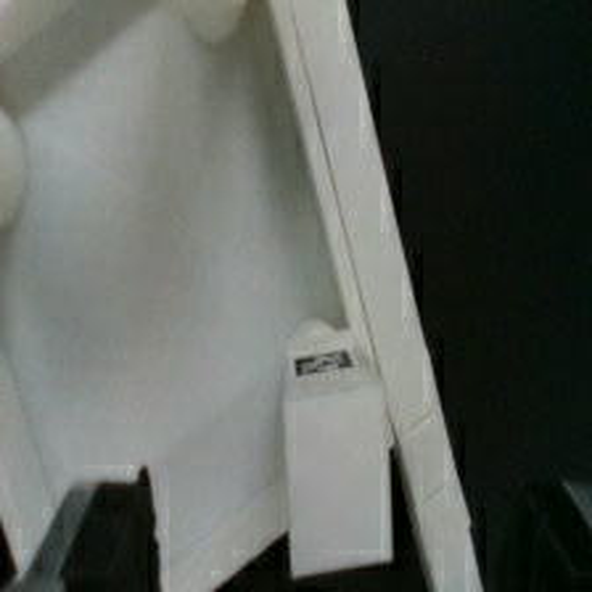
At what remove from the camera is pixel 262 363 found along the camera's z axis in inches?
7.96

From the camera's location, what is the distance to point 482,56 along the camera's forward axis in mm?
197

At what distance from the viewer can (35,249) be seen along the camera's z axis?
0.193 meters

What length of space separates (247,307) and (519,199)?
13.5 centimetres

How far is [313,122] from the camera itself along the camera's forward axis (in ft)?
0.553

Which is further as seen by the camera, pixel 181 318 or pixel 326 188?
pixel 181 318

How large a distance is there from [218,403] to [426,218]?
0.113 metres

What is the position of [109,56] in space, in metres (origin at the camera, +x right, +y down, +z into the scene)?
(-0.085, -0.059, 0.187)

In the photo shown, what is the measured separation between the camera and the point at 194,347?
20.0 centimetres

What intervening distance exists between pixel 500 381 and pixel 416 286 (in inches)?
2.02

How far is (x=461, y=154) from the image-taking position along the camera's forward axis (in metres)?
0.200

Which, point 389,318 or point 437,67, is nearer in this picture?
point 389,318

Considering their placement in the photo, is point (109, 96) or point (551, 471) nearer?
point (109, 96)

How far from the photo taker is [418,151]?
0.199 m

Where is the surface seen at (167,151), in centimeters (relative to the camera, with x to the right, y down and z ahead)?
(-6.1, -3.6, 19.2)

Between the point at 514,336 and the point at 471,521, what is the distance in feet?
0.186

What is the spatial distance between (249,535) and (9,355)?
123 mm

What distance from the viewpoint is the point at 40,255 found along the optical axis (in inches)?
7.59

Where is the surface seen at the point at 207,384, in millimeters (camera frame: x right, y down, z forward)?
(-45, 25, 201)

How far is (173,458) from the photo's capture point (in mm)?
203

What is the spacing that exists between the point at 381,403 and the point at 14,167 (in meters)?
0.169
